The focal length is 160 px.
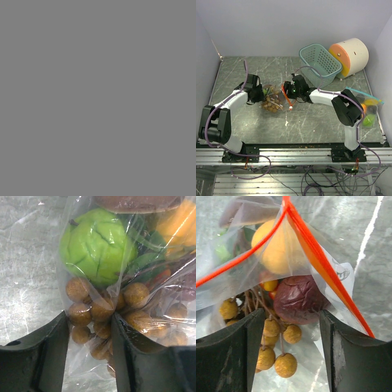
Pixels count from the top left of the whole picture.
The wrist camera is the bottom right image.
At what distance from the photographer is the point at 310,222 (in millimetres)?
186

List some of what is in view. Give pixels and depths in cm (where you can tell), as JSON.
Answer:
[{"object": "orange zip strip", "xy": [315, 265]}, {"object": "dark purple fruit", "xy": [299, 298], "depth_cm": 15.7}]

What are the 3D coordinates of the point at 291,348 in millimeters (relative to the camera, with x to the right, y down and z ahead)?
(-3, 76, 228)

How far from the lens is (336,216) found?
6.53 inches

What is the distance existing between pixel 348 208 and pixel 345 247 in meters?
0.038

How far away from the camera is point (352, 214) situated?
15.6 centimetres

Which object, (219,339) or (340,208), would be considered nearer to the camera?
(219,339)

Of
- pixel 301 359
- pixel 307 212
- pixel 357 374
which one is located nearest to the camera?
pixel 357 374

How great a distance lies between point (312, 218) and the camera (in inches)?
7.24

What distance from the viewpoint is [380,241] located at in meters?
0.143

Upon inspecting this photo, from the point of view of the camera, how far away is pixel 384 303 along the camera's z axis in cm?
14.6

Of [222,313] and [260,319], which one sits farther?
[222,313]

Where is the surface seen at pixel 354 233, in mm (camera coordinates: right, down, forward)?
(60, -60, 157)

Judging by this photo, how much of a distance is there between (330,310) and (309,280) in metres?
0.042

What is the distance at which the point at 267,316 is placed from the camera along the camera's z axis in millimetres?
193

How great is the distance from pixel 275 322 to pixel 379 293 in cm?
11.7

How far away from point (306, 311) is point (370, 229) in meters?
0.098

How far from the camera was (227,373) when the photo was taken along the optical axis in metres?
0.073
